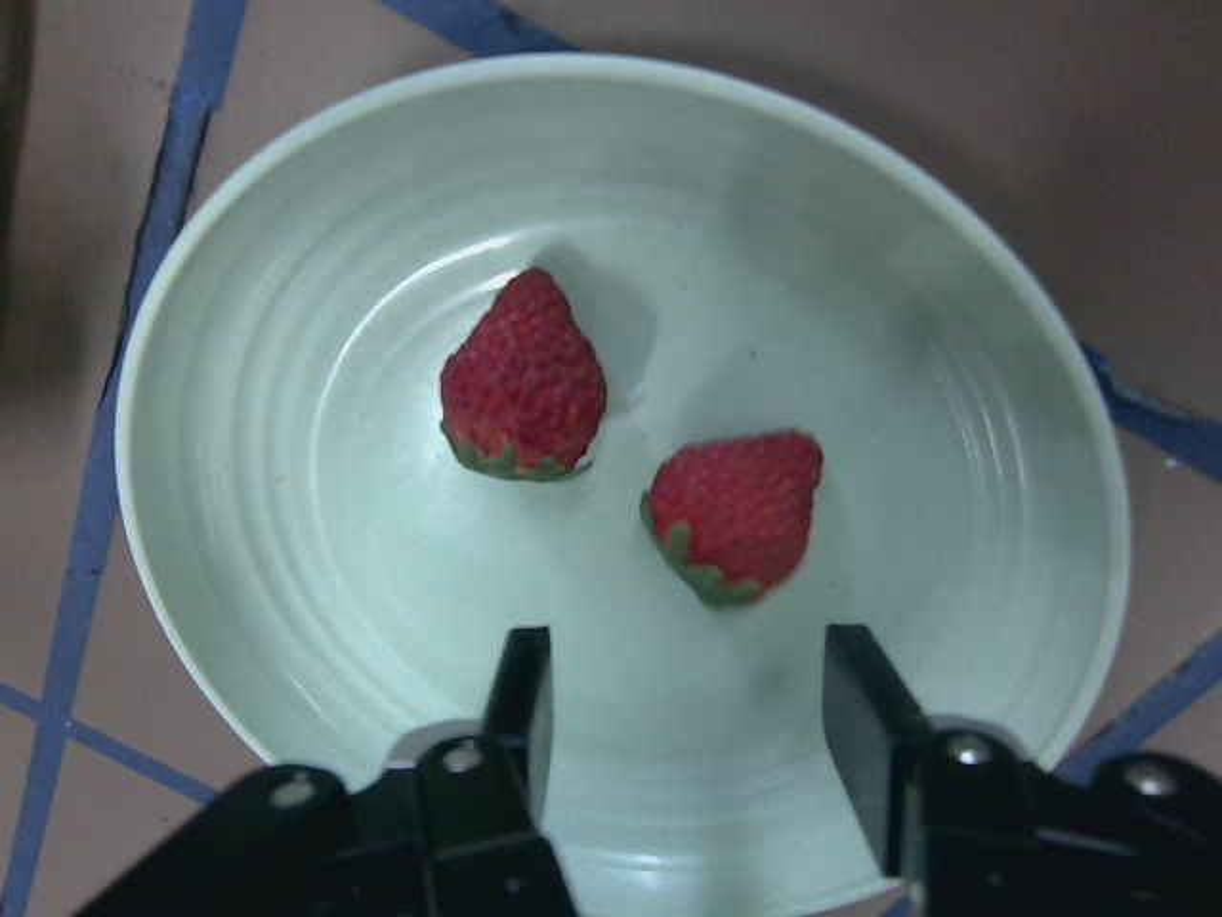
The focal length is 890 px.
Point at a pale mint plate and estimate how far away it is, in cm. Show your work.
Position in the image: (766, 276)
Opposite edges: (170, 254), (1091, 700)
Span in pixels = √((1091 − 170)² + (700 − 254)²) = 1023 px
Actual span ≈ 18.6 cm
Depth = focal length × actual span ÷ span in pixels = 890 × 18.6 ÷ 1023 = 16.2 cm
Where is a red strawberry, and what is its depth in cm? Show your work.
Position in the image: (524, 386)
Opposite edges: (482, 318), (562, 477)
Span in pixels = √((562 − 482)² + (477 − 318)²) = 178 px
Actual span ≈ 3.3 cm
Depth = focal length × actual span ÷ span in pixels = 890 × 3.3 ÷ 178 = 16.5 cm
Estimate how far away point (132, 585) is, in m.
0.235
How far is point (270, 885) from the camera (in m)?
0.091
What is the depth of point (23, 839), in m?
0.303
